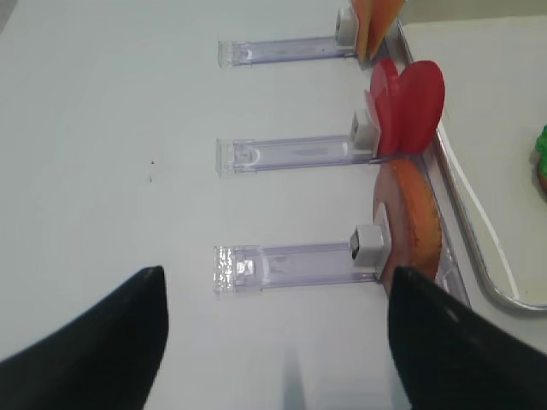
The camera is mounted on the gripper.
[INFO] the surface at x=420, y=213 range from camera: 24.3 cm
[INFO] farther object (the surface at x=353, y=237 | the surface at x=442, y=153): the surface at x=442, y=153
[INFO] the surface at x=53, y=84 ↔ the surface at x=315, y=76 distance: 29.0 cm
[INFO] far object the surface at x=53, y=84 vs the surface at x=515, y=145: the surface at x=53, y=84
